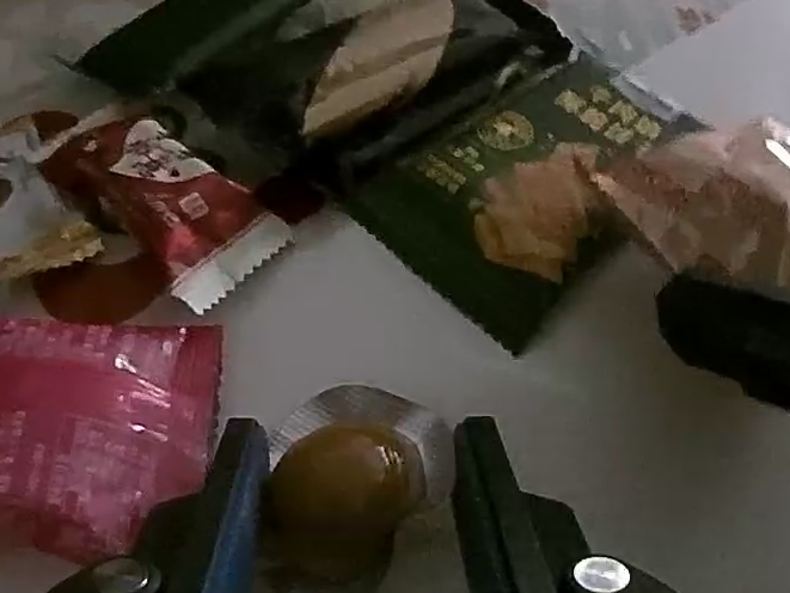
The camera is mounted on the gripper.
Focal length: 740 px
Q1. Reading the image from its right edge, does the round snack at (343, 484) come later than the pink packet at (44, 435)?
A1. no

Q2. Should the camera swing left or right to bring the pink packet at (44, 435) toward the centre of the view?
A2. left

